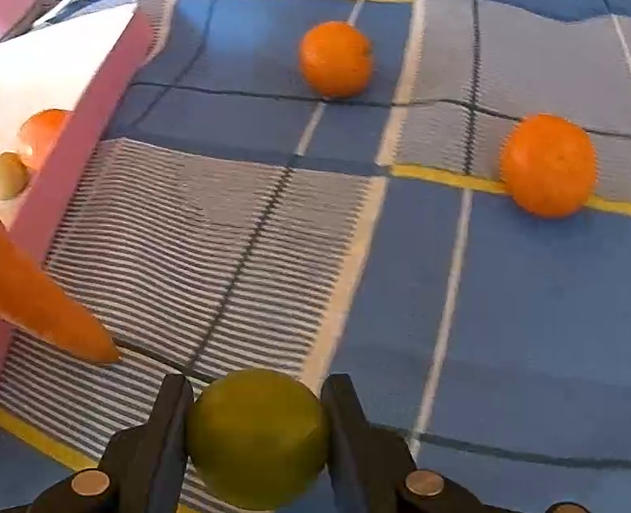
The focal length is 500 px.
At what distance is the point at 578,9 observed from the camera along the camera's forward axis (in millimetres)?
259

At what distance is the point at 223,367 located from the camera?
0.545ft

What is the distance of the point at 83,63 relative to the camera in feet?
1.001

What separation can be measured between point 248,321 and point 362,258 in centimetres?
4.8

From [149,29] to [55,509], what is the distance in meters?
0.319

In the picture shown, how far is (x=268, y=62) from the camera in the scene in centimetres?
27.2

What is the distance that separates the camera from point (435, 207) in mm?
196

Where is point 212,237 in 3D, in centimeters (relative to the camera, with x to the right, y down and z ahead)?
(-4.3, -0.8, 20.3)

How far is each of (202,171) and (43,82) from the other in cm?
18.2

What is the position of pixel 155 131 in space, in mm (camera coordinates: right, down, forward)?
(-84, -67, 250)

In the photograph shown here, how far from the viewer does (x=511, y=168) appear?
177 mm

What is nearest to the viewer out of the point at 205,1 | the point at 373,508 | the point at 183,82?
the point at 373,508

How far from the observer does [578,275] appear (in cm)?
16.7

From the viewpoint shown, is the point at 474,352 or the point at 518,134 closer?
the point at 474,352

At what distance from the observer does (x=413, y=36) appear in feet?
0.876

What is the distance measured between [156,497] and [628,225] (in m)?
0.193

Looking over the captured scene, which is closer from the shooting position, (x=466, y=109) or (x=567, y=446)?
(x=567, y=446)

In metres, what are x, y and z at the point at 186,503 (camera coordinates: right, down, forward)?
(-0.038, 0.077, 0.137)

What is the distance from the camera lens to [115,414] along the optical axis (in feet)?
0.521

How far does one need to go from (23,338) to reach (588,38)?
13.18 inches

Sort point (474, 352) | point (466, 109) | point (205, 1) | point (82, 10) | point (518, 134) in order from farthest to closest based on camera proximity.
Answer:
point (82, 10) → point (205, 1) → point (466, 109) → point (518, 134) → point (474, 352)

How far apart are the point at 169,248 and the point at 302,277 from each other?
59 mm
